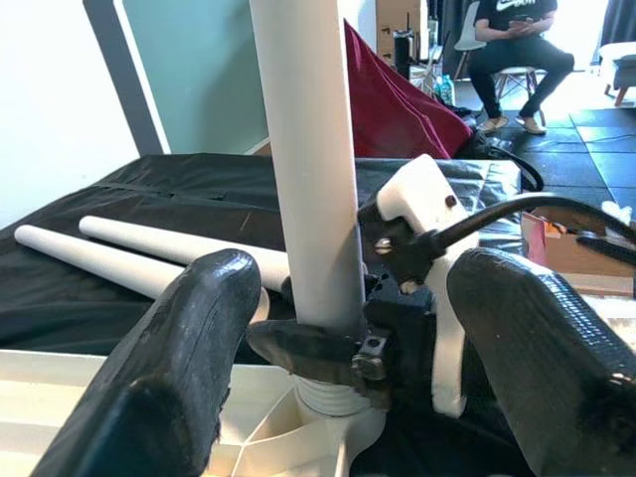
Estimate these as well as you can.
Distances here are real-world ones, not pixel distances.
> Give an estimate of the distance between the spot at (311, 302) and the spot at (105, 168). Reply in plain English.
The spot at (311, 302) and the spot at (105, 168) sit about 746 millimetres from each other.
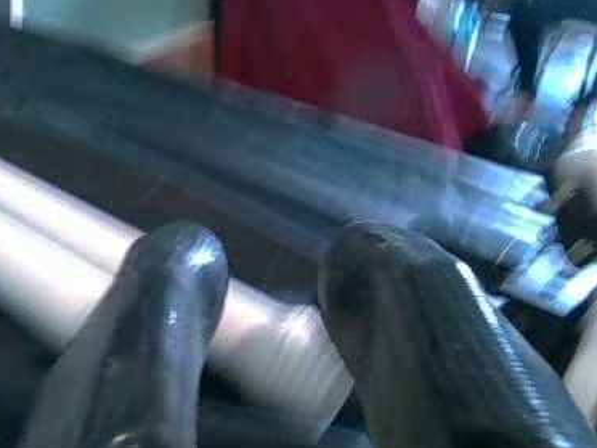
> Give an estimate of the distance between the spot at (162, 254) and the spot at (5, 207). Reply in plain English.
The spot at (162, 254) and the spot at (5, 207) sit about 256 millimetres from each other.
